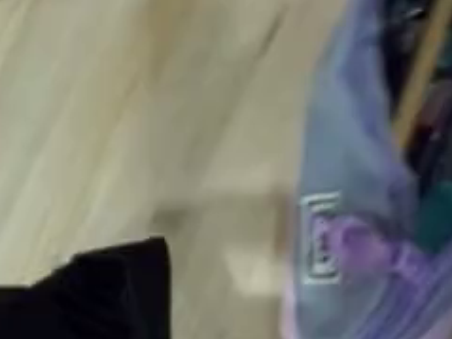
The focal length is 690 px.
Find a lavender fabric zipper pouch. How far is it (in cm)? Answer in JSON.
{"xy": [381, 286], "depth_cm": 26.2}
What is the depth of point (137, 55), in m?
0.380
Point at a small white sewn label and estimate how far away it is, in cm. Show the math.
Position in the image: (320, 203)
Edge pixels: (320, 194), (320, 283)
Size in pixels = 283 - 194 = 89 px
Actual size: about 3.9 cm
Distance = focal length * actual size / size in pixels = 690 * 3.9 / 89 = 30.2 cm
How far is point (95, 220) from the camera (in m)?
0.376
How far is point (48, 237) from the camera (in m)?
0.380
